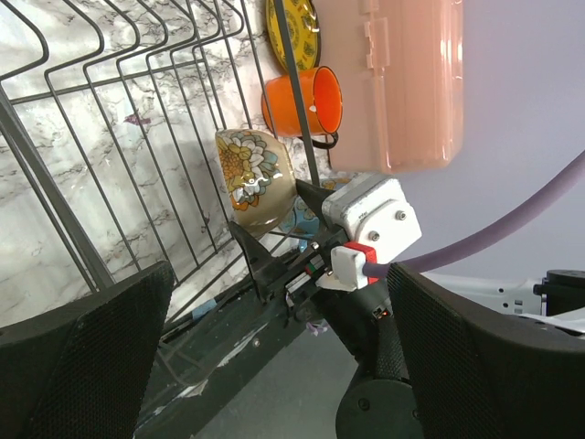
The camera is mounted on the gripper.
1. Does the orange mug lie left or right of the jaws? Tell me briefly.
For alignment with the orange mug, the direction of travel is right.
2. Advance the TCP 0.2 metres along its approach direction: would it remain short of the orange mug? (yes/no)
Yes.
